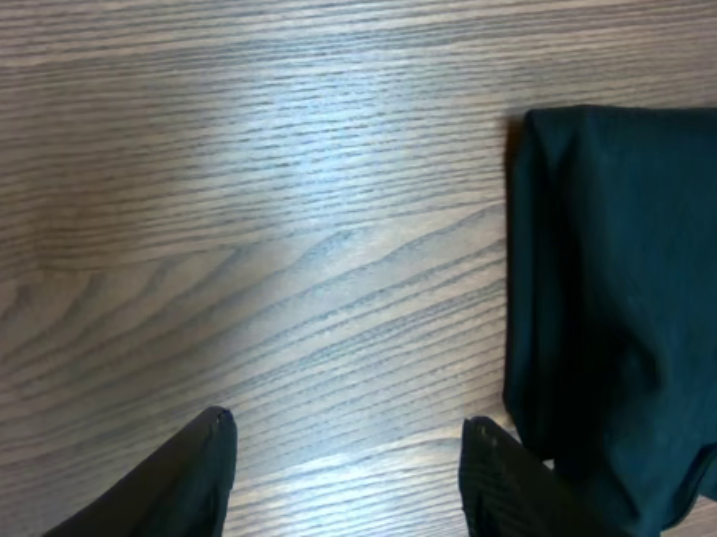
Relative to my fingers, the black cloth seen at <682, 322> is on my right.
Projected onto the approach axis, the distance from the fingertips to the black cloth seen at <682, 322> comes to 14.2 cm.
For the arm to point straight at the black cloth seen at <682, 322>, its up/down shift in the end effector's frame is 7.0 cm down.
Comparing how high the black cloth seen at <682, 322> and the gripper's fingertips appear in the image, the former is higher.
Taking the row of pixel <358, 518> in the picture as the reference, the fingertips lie above it.
